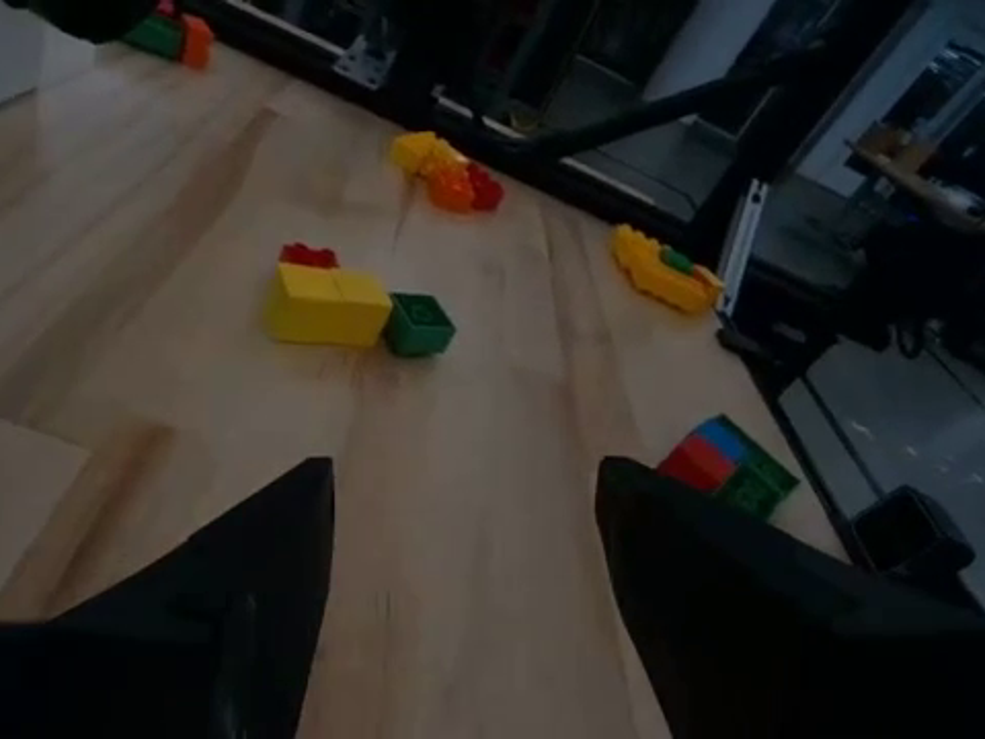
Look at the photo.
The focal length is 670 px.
Counting objects from the left edge of the photo, would the green block near (421, 329) be counted before the small blue block near (715, 432)? yes
Suppose the lens faces north horizontally: is the small blue block near (715, 432) more to the west or east of the image centre? east
